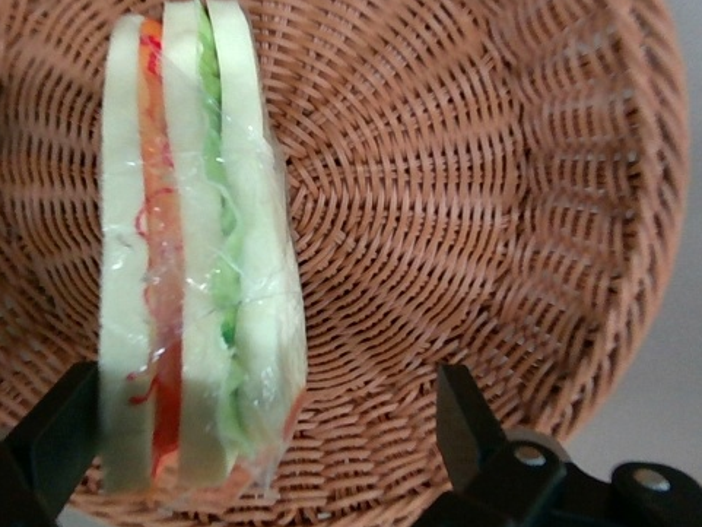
Does the left side of the frame lie nearer to the basket at 546,124 than the right side does?
no

If you pull the sandwich toward the centre of the photo, on which side of it are you, left or right?
right

Relative to the sandwich, is steering to the right a move away from or toward it?
away from

